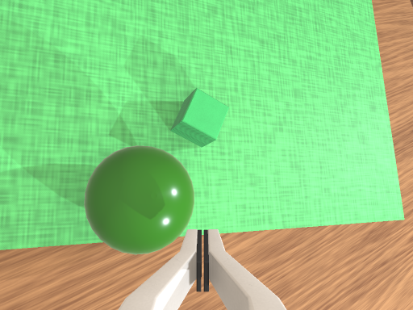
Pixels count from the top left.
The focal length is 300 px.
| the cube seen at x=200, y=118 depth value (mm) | 219 |
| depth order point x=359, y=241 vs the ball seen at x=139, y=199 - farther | point x=359, y=241 |
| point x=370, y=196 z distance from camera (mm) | 317 |
